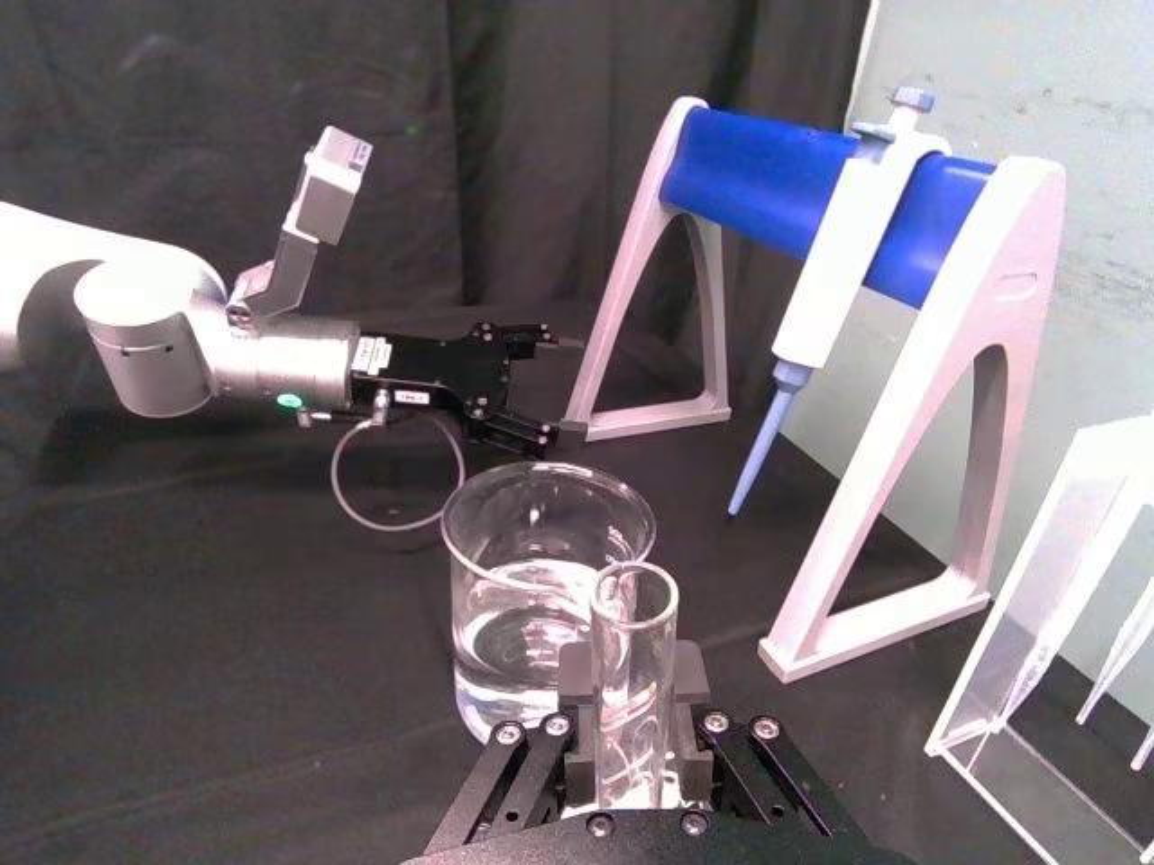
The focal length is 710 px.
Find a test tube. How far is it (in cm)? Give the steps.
Position in the image: (635, 593)
Edge pixels: (594, 685), (671, 685)
Span in the image = 671 - 594 = 77 px
Real span ≈ 1.5 cm
Distance = focal length * real span / span in the image = 710 * 1.5 / 77 = 13.8 cm
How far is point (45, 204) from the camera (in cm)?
73.1
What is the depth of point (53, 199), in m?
0.731
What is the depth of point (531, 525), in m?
0.367
